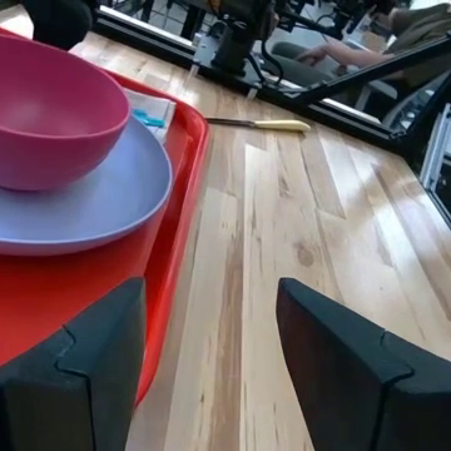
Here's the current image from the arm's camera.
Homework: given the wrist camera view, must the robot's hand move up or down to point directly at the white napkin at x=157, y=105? Up
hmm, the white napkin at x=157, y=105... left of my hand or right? Left
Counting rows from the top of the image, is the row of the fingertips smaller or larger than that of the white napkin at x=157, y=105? Larger
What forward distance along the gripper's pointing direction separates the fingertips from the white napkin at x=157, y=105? 43.3 cm
